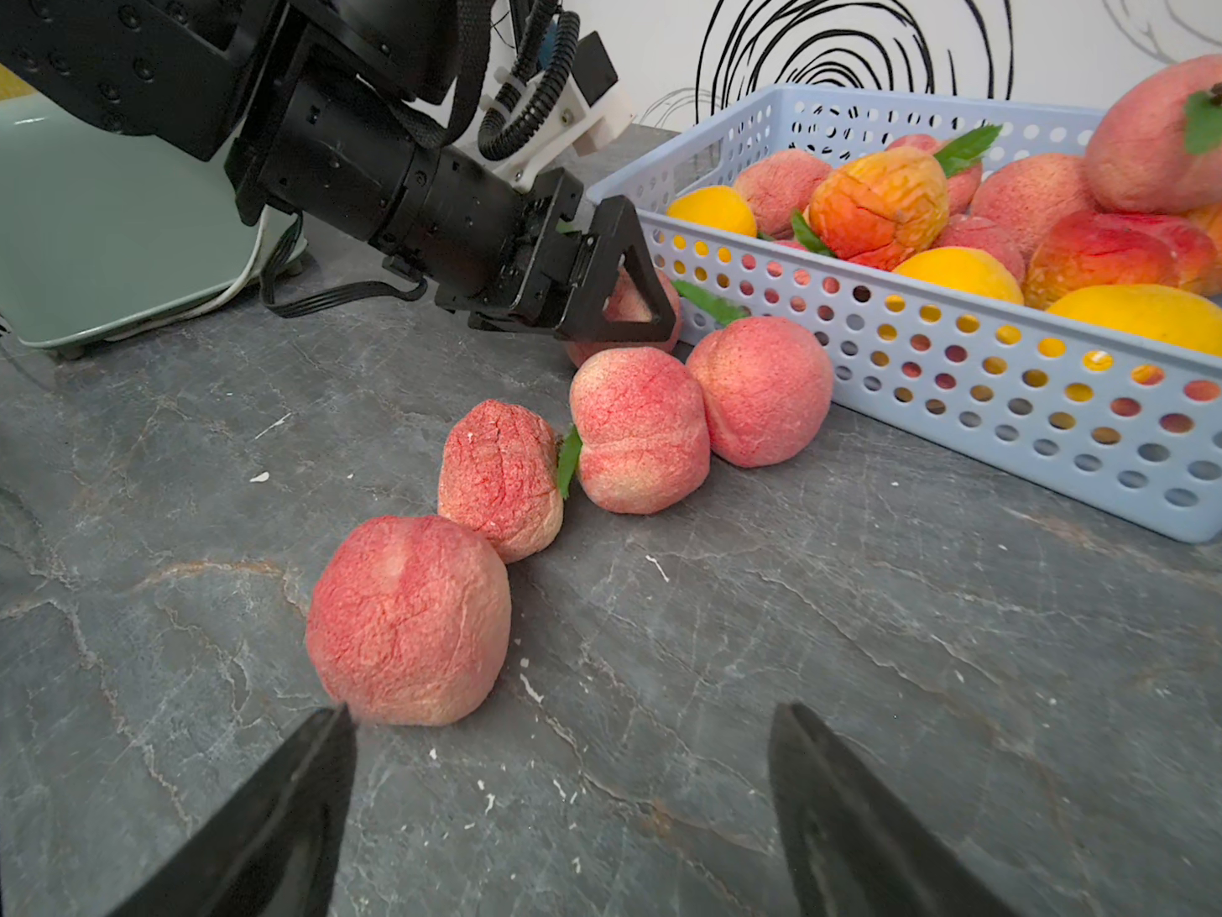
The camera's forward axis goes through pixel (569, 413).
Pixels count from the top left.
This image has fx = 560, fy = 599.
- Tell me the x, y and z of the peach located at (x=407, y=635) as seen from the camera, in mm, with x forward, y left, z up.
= (184, 50, -68)
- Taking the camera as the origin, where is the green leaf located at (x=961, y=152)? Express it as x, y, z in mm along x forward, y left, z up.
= (365, -260, 156)
